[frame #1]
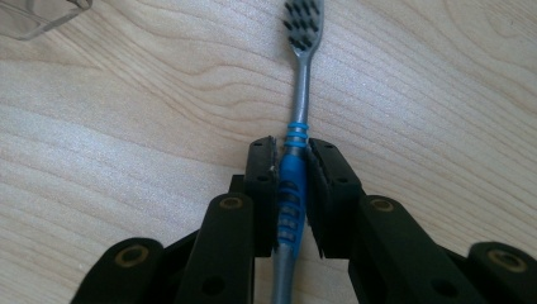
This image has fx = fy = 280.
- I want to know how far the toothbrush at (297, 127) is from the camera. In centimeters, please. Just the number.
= 9.9
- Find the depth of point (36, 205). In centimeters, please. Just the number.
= 10.7
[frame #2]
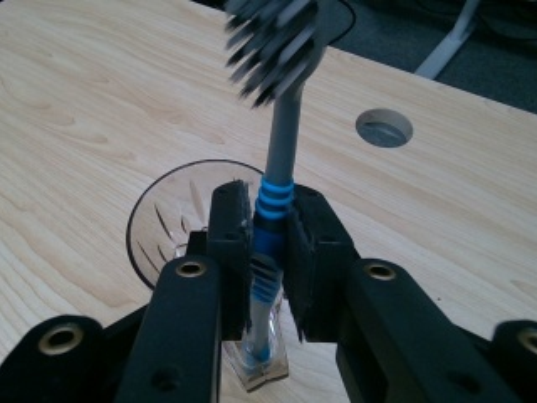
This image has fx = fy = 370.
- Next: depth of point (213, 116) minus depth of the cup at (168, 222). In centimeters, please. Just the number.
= 14.7
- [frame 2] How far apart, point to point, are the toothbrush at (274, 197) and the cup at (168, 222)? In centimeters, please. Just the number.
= 12.5
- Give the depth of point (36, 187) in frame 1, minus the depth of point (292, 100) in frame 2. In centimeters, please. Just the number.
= 2.7
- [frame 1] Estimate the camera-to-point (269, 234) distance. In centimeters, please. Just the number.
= 7.8
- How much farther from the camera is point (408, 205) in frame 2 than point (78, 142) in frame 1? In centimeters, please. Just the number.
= 18.7
